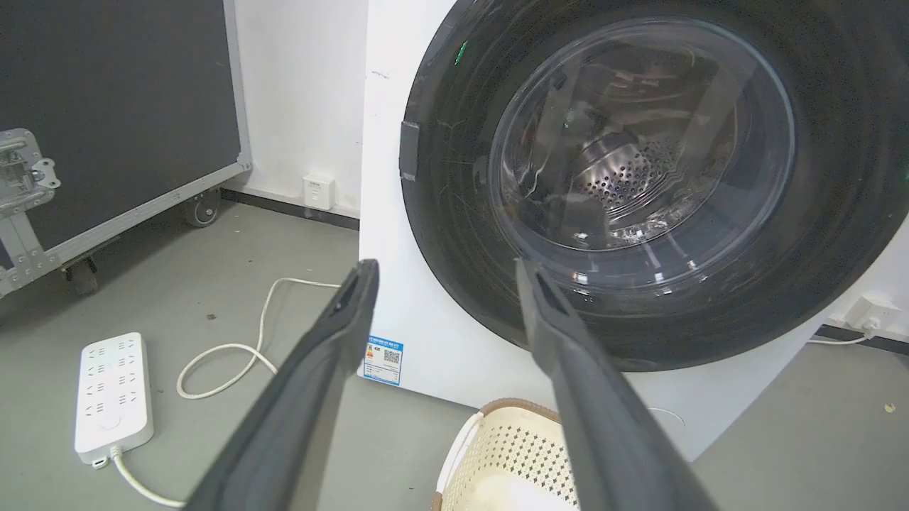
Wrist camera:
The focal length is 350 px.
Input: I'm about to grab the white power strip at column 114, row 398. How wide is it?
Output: 0.112 metres
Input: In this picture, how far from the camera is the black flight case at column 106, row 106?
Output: 0.642 metres
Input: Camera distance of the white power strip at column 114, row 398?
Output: 0.536 metres
